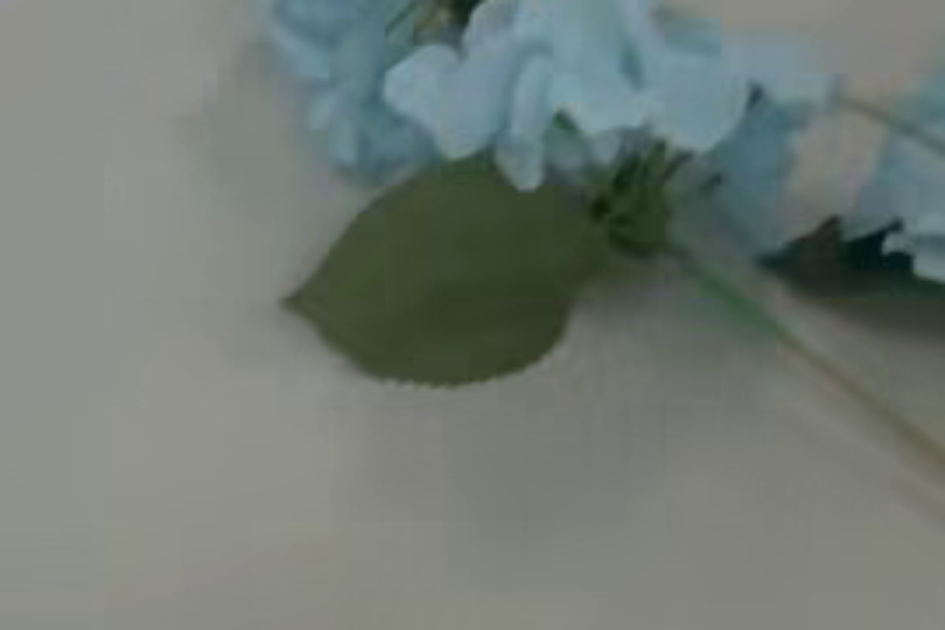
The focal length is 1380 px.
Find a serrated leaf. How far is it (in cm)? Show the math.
Pixel: (446, 278)
Edges: (375, 377), (527, 195)
Apparent size = √((527 - 375)² + (377 - 195)²) = 237 px
Actual size ≈ 7.9 cm
Depth = focal length · actual size / apparent size = 1380 · 7.9 / 237 = 46.0 cm
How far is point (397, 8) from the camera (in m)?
0.494
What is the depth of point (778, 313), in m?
0.511
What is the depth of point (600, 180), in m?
0.469
